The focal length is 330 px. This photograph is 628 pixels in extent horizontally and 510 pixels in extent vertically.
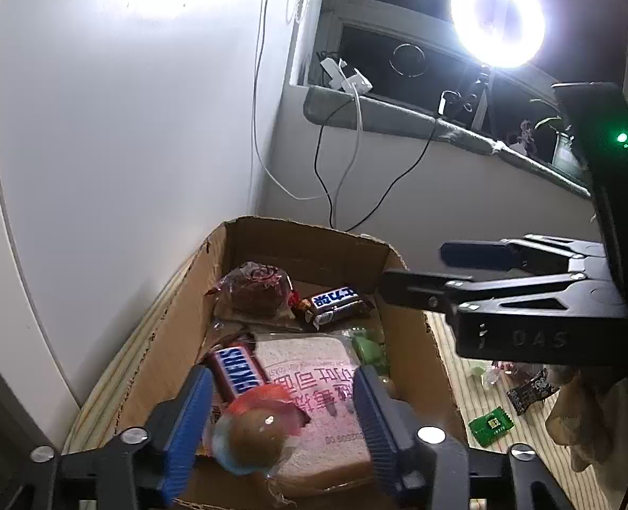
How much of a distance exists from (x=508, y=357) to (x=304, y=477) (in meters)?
0.110

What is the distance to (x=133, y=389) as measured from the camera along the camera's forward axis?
0.130 metres

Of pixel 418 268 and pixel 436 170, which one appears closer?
pixel 436 170

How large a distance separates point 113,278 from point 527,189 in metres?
0.812

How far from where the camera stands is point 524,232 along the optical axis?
0.696 metres

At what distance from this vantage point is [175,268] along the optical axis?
1.069 ft

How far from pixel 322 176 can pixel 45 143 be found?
612 mm

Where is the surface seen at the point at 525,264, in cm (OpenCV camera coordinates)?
(12.9, 0.2, 16.9)

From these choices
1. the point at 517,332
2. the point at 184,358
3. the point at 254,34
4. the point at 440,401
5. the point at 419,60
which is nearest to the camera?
the point at 517,332

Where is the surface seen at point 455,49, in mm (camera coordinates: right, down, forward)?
(639, -914, 1142)

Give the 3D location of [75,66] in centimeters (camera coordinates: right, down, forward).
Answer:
(-11.7, -10.2, 11.3)

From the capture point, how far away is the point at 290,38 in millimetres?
564

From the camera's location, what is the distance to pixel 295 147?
675 mm

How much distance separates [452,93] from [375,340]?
68.8 cm

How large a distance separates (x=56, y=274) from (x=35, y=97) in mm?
99

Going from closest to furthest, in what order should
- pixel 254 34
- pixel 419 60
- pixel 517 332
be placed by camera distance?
pixel 517 332, pixel 254 34, pixel 419 60

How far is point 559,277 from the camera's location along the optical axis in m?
0.106

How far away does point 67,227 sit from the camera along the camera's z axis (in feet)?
0.481

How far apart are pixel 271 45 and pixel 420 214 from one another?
1.541ft

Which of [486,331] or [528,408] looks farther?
[528,408]

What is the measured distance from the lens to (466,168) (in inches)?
25.74

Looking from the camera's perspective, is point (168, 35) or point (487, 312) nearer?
point (487, 312)

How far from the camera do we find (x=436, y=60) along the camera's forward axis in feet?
3.970
